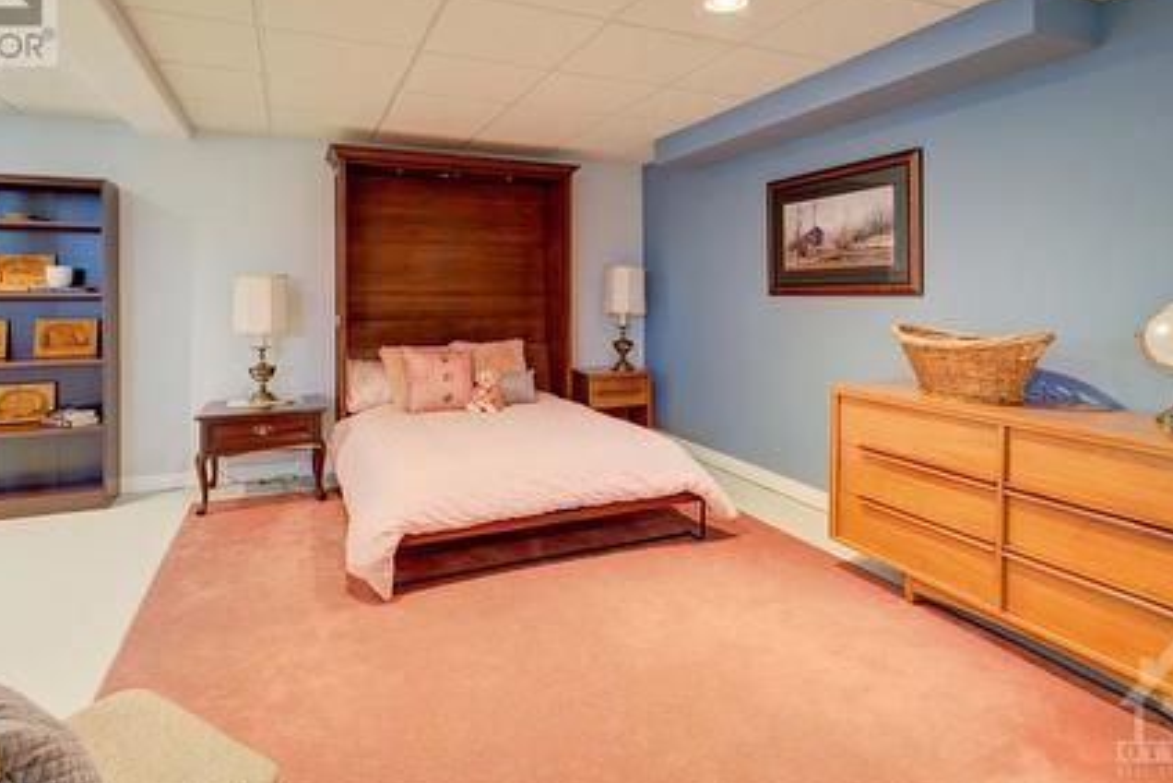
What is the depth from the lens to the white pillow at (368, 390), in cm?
459.4
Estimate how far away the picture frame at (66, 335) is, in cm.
418.8
